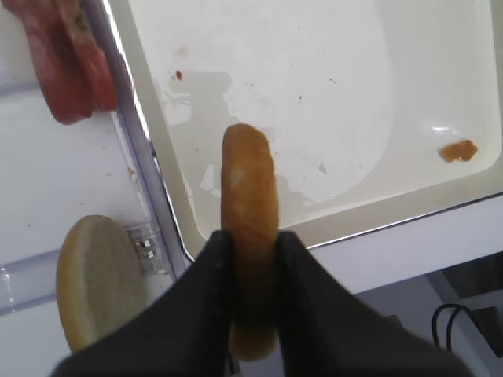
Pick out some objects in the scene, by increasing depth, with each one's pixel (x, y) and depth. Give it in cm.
1. small brown food piece: [250, 210]; 10.8 cm
2. red sausage: [93, 62]; 18.7 cm
3. red sausage: [67, 93]; 19.3 cm
4. bread bun: [101, 285]; 19.9 cm
5. white tray: [373, 115]; 26.9 cm
6. small brown food piece: [464, 150]; 28.1 cm

